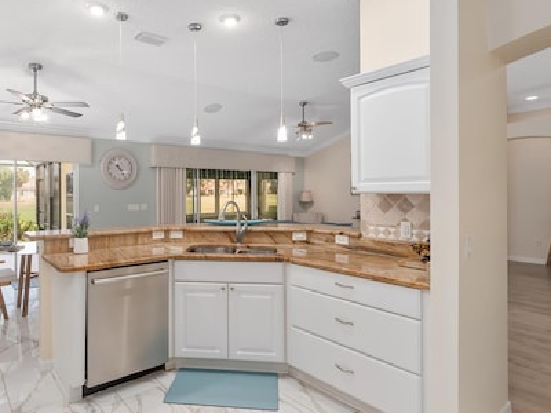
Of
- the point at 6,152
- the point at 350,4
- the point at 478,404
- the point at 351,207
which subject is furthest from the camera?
the point at 351,207

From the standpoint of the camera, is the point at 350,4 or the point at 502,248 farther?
the point at 350,4

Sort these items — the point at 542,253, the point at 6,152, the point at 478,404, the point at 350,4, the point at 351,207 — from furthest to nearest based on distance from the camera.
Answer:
the point at 351,207 → the point at 542,253 → the point at 6,152 → the point at 350,4 → the point at 478,404

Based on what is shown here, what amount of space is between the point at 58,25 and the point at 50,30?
151 mm

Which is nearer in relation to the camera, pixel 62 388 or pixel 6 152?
pixel 62 388

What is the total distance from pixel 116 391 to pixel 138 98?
396cm

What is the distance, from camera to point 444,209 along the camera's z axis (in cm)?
187

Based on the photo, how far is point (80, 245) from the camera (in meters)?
2.71

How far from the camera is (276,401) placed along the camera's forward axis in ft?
7.93

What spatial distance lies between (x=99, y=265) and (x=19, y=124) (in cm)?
424

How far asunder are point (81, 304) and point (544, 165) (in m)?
7.87

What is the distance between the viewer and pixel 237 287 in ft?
8.85

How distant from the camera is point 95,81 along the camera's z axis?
442 cm

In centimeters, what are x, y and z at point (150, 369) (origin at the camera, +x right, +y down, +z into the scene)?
(-93, 120, 263)

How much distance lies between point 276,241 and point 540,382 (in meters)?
2.14

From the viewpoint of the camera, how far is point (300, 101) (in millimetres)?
6034

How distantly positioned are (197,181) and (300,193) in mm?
3002

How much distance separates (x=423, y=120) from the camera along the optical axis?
2384 mm

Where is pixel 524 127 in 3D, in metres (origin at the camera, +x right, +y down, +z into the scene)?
(4.02, -1.32, 6.56)

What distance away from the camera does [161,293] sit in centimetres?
264

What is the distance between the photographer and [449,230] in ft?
6.09

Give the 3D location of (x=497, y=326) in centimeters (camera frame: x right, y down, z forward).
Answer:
(124, 68, 228)

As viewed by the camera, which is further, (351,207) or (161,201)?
(351,207)
